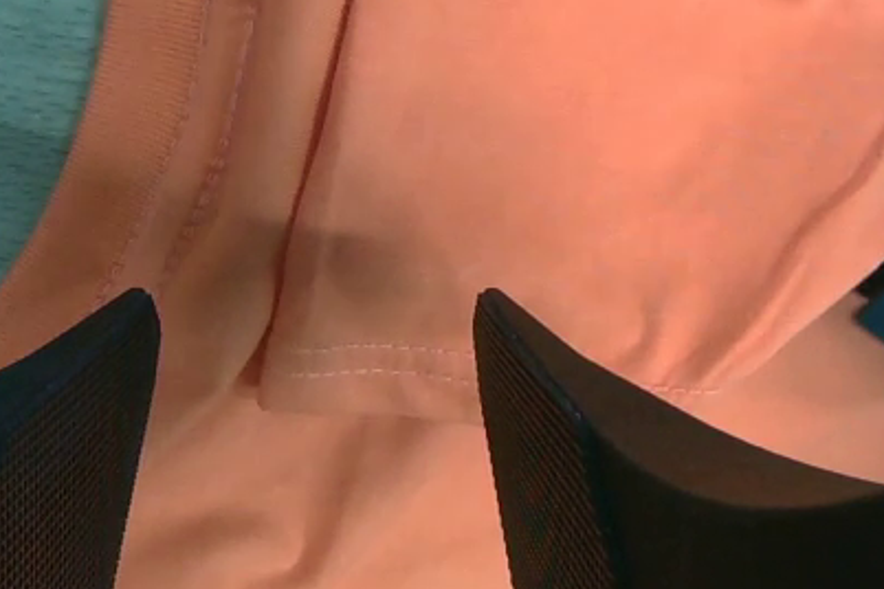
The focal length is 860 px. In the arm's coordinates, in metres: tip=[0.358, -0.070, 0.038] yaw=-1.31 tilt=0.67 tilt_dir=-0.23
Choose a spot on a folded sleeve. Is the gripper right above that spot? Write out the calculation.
Folded sleeve: pixel (363, 368)
Where the gripper would land: (284, 263)
Error right in the image ≈ 0.015 m
Error up in the image ≈ -0.024 m
Image right, in the arm's axes = (cos(yaw), sin(yaw)) = (cos(-1.31), sin(-1.31)) = (0.258, -0.966)
Image up, in the arm's axes = (-sin(yaw), cos(yaw)) = (0.966, 0.258)
Move = error right × image right + error up × image up = 0.015 × (0.258, -0.966) + (-0.024) × (0.966, 0.258) = (-0.019, -0.021) m
Goal = tip + move = (0.358, -0.070) + (-0.019, -0.021) = (0.339, -0.091) m
Length of the move = √((-0.019)² + (-0.021)²) = 0.028 m
Lined up (within 0.02 m)? 0.028 ≥ 0.02, so no
